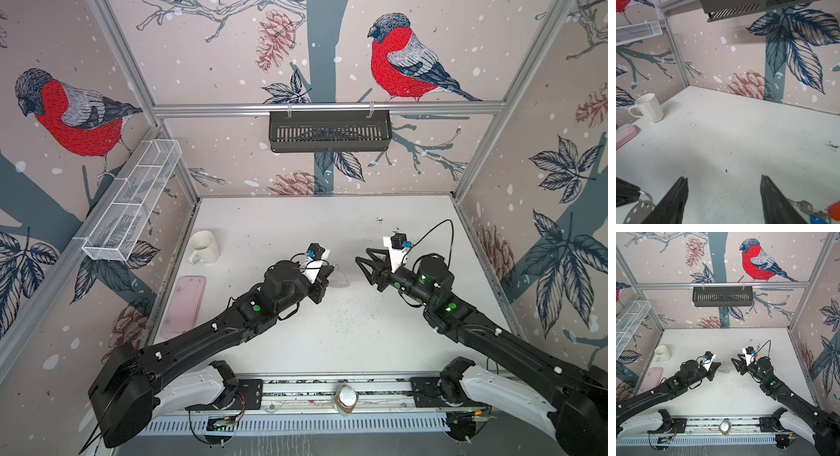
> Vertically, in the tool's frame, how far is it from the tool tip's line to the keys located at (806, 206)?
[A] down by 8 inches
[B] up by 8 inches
A
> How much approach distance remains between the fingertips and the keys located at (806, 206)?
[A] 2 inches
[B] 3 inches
B
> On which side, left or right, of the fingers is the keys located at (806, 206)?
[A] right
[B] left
A
